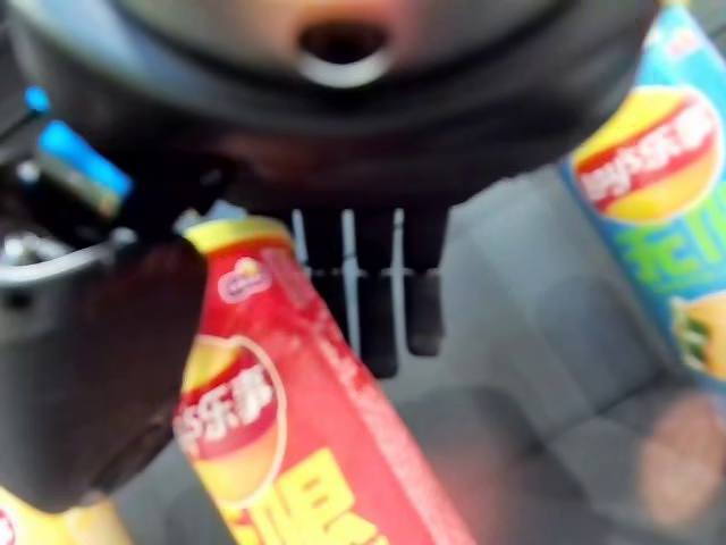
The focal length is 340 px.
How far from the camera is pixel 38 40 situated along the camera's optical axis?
44 millimetres

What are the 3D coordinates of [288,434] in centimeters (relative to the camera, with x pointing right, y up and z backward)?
(-1.6, -3.3, -7.6)

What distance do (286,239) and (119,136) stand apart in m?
0.05

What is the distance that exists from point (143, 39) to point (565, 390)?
292mm

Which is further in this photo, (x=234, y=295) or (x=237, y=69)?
(x=234, y=295)

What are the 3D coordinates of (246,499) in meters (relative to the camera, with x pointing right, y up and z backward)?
(-0.026, -0.048, -0.077)

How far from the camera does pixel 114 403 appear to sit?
0.07 metres

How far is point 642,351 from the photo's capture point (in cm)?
24.8

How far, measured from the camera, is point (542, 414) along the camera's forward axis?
250 mm

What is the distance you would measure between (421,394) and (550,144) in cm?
22.7

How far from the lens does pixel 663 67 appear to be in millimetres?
124

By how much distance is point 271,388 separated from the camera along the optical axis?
0.254ft

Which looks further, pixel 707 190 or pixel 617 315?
pixel 617 315

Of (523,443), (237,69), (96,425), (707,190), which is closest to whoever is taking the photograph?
(237,69)

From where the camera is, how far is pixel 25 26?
43 millimetres

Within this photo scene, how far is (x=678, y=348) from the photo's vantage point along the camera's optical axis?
6.35 inches

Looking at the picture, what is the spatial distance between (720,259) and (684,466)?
92 mm
